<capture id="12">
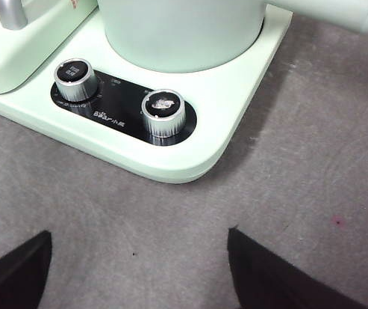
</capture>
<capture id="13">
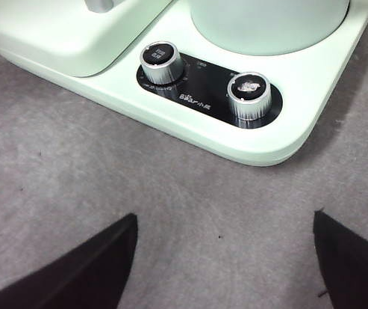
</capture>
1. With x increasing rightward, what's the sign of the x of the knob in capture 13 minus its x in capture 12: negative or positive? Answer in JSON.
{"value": "positive"}
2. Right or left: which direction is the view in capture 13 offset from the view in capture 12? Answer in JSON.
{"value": "left"}
